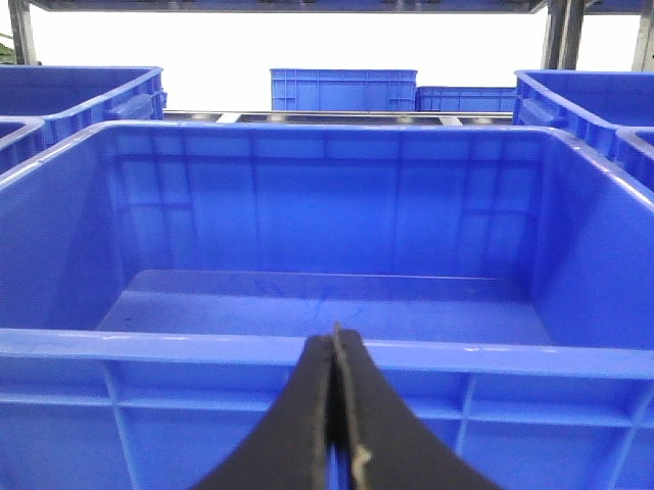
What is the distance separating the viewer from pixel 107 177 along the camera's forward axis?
472mm

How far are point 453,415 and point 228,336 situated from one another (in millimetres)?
93

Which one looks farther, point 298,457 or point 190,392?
point 190,392

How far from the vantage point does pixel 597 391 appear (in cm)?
19.2

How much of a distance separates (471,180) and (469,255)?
83mm

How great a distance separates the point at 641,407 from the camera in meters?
0.192

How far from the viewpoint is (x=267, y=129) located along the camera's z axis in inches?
18.32

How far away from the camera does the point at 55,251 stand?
390 mm

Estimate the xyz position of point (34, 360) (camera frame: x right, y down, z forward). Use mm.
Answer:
(-111, 49, 195)

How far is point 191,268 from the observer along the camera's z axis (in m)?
0.536

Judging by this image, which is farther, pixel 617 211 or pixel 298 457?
pixel 617 211

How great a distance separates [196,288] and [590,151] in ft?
1.233

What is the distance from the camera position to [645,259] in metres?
0.309

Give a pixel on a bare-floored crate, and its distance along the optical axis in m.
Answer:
[327, 204], 0.497 m

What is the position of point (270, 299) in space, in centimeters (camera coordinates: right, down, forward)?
(-5.3, 6.5, 49.6)

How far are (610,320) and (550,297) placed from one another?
0.331 ft

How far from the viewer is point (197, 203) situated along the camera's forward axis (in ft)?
1.645

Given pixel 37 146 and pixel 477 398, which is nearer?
pixel 477 398
